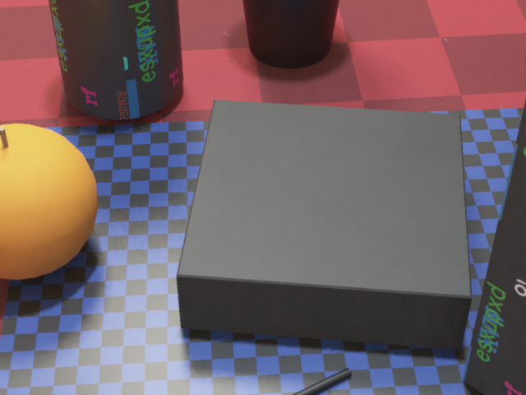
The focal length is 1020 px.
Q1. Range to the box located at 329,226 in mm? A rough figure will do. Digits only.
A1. 453

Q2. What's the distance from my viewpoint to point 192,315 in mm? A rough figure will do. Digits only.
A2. 450

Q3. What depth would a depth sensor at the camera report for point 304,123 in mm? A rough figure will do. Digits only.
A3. 505

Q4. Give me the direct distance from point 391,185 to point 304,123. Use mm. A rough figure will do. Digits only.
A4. 59

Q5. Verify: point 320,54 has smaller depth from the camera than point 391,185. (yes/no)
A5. no

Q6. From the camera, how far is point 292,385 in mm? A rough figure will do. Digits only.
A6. 436

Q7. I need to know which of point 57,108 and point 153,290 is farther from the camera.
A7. point 57,108

